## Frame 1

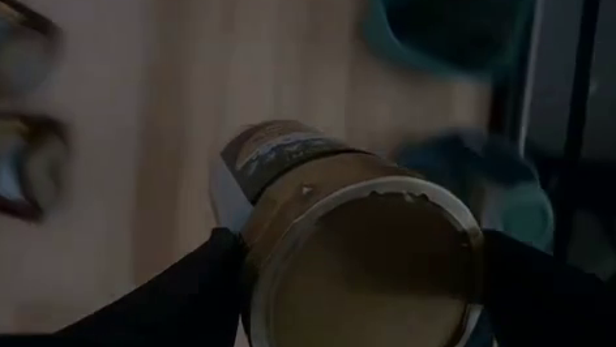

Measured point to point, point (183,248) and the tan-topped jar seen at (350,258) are 0.230m apart.
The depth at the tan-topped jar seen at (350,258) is 0.092m.
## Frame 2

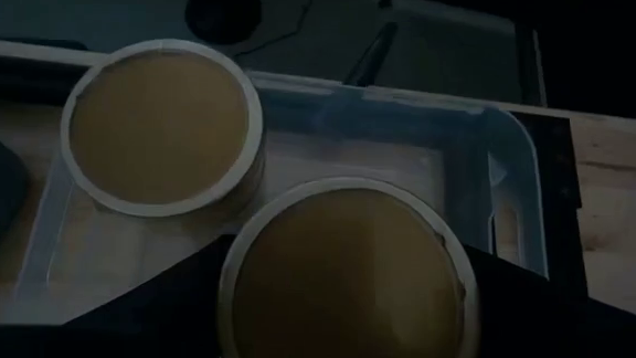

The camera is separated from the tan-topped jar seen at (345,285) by 0.081m.
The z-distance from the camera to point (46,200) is 0.205m.
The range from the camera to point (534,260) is 0.187m.
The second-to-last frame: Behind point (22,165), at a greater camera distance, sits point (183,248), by 0.063m.
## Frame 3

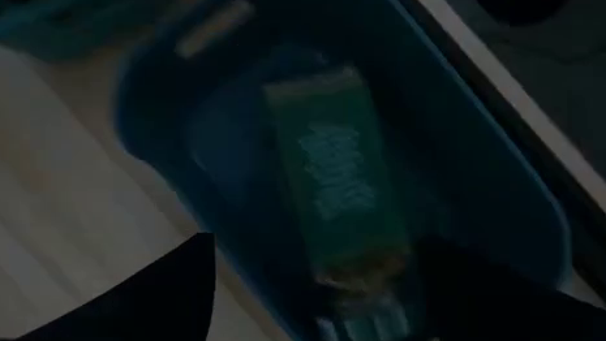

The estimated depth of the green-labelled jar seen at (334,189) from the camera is 0.158m.
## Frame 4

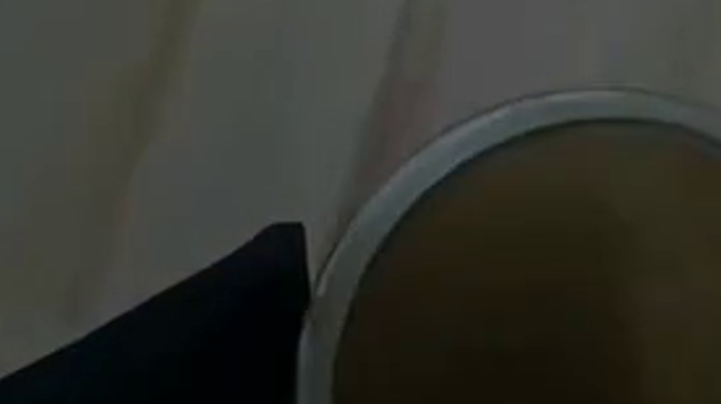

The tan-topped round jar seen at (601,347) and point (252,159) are 0.127m apart.
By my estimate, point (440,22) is 0.195m from the camera.
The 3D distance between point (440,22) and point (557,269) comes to 0.124m.
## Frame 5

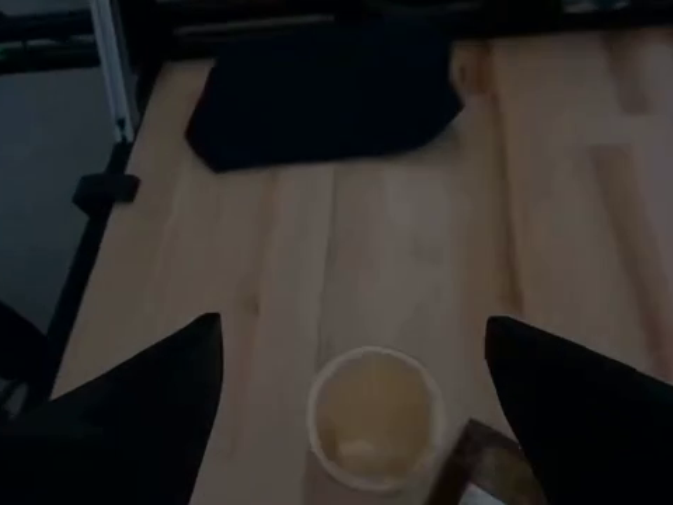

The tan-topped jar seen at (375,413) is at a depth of 0.187m.
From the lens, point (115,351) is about 0.333m away.
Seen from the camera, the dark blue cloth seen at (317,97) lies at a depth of 0.397m.
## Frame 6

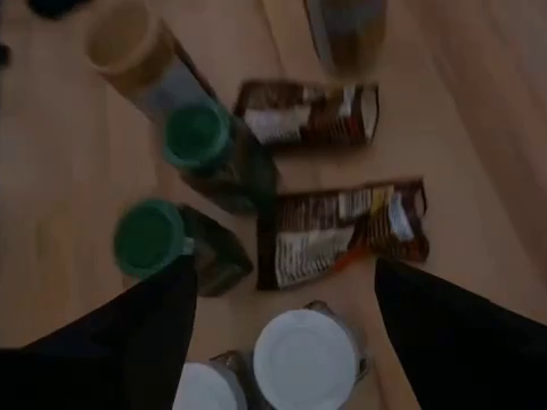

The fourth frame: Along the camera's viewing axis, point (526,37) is 0.192m out.
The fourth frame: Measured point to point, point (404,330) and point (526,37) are 0.126m apart.
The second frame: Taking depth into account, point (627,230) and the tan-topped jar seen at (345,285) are 0.264m apart.
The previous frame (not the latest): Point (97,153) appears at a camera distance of 0.430m.
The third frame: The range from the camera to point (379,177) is 0.161m.
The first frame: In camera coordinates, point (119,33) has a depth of 0.275m.
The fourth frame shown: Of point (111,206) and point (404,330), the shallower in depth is point (404,330).
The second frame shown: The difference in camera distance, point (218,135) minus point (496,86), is -1.211m.
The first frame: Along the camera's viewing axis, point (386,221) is 0.092m out.
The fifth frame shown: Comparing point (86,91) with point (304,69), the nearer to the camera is point (304,69).
